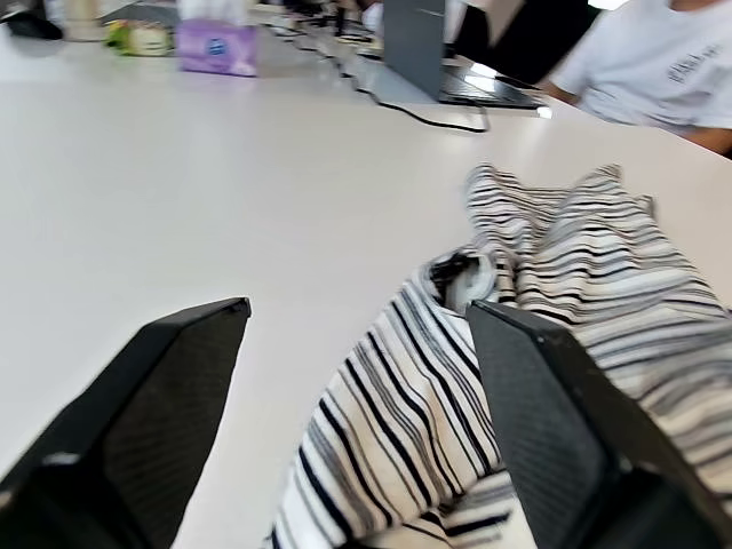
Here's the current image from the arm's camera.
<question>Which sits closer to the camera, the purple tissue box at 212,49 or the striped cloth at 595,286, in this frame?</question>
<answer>the striped cloth</answer>
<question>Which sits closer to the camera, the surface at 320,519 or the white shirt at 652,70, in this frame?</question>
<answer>the surface at 320,519</answer>
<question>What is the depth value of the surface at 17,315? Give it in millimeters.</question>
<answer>190 mm</answer>
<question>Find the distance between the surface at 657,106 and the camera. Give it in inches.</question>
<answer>34.4 in</answer>
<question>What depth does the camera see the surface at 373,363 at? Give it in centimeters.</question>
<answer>18.7 cm</answer>
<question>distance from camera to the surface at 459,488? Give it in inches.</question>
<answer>5.9 in</answer>
